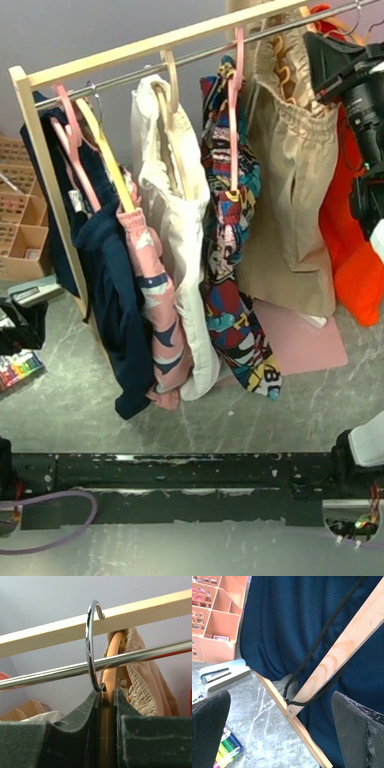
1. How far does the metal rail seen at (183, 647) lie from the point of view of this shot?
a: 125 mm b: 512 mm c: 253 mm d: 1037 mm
a
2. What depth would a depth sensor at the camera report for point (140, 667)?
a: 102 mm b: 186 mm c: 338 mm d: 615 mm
b
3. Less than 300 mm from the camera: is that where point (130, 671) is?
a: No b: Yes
b
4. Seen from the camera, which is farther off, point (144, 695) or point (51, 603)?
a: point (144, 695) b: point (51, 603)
b
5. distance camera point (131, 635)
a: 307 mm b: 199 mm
b
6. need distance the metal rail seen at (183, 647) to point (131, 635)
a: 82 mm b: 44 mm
a
